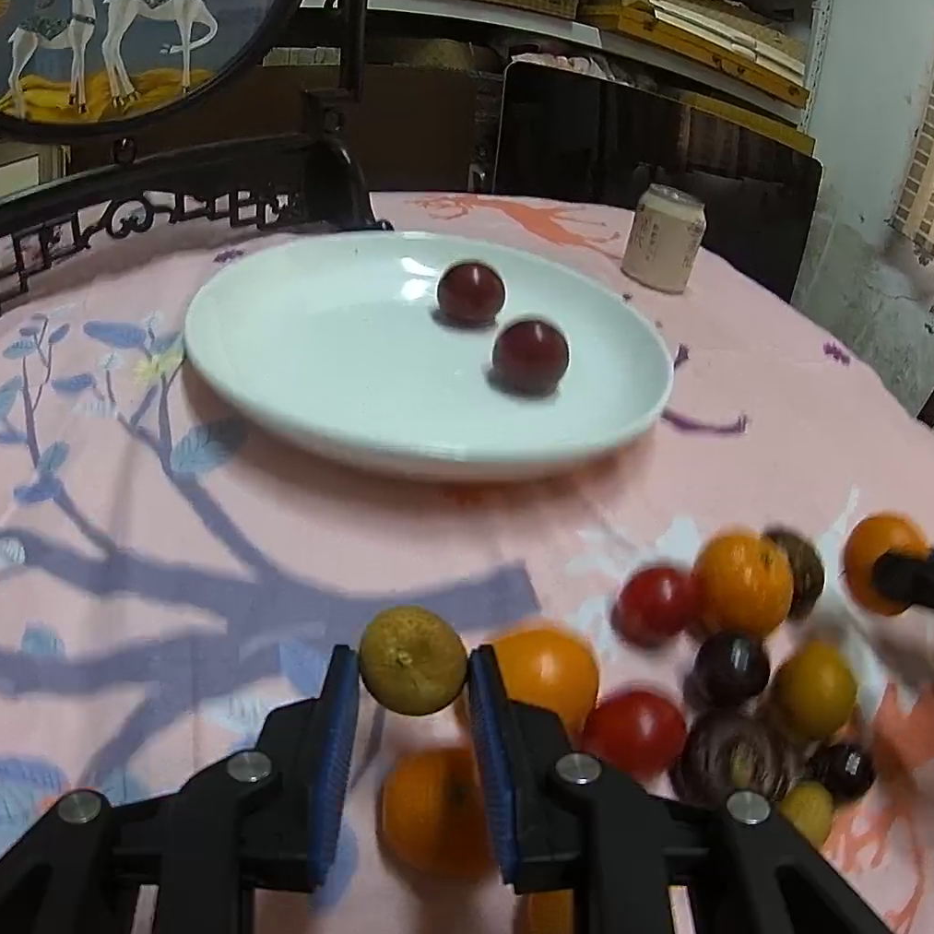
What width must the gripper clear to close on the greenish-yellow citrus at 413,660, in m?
About 0.025 m
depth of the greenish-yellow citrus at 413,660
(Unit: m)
About 0.115 m
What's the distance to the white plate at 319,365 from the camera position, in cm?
About 28.5 cm
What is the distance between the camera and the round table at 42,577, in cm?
About 18.1 cm
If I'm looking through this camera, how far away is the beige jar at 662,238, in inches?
About 16.3 in
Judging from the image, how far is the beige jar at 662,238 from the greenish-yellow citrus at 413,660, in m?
About 0.458 m
